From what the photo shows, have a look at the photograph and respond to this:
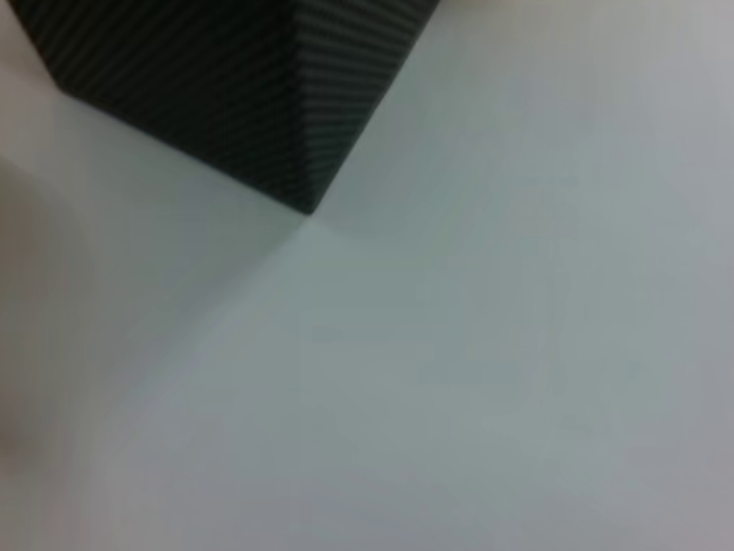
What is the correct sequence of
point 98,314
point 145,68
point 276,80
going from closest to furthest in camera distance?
point 276,80
point 145,68
point 98,314

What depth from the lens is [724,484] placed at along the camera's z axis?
214mm

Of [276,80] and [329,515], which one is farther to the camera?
[329,515]

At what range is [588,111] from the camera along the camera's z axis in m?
0.24

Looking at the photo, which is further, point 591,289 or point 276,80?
point 591,289

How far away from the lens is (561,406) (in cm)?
21.8

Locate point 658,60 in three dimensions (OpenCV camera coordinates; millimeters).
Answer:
(69, -51, 242)

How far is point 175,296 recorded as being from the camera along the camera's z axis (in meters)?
0.22

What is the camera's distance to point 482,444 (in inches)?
8.46

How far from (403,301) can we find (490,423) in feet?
0.10

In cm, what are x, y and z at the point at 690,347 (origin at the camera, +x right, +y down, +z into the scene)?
(6.9, 1.5, 22.2)

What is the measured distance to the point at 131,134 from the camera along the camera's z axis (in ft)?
0.77

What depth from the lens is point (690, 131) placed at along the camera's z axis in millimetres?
237

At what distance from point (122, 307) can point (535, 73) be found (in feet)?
0.36

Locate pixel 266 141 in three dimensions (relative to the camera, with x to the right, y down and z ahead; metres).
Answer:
(-0.020, -0.027, 0.200)

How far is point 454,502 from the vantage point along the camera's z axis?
212mm

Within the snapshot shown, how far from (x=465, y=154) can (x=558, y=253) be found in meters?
0.03

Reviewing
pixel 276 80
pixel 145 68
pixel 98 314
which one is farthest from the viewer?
pixel 98 314

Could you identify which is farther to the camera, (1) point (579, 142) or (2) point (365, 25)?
(1) point (579, 142)

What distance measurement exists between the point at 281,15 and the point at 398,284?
0.284 feet

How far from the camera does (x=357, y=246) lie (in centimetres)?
22.7

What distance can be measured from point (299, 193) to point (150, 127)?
1.56 inches

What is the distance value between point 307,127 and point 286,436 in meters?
0.07
